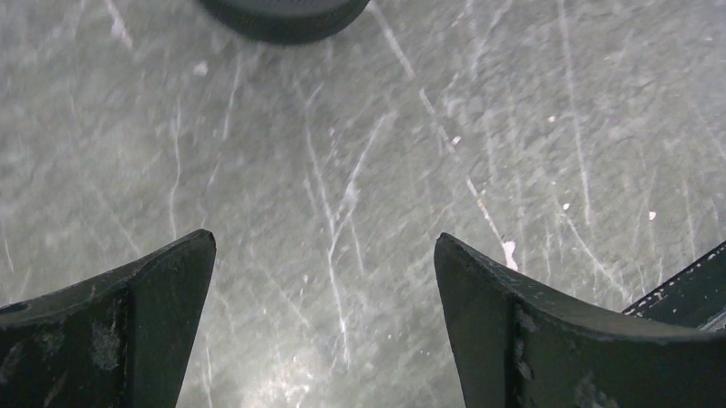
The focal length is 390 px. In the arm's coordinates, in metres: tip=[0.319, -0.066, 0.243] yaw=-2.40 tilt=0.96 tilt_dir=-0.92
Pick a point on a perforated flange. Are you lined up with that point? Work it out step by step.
Perforated flange: pixel (287, 7)
Where the gripper would land, going straight down: (300, 225)
Error right in the picture ≈ -0.017 m
Error up in the picture ≈ 0.175 m
Picture right, in the arm's axes = (cos(yaw), sin(yaw)) = (cos(-2.40), sin(-2.40)) = (-0.737, -0.675)
Picture up, in the arm's axes = (-sin(yaw), cos(yaw)) = (0.675, -0.737)
Move = error right × picture right + error up × picture up = -0.017 × (-0.737, -0.675) + 0.175 × (0.675, -0.737) = (0.131, -0.117) m
New position = tip + move = (0.319, -0.066) + (0.131, -0.117) = (0.450, -0.183) m
Distance to move = √(0.131² + (-0.117)²) = 0.176 m
Lined up (within 0.02 m)? 0.176 ≥ 0.02, so no
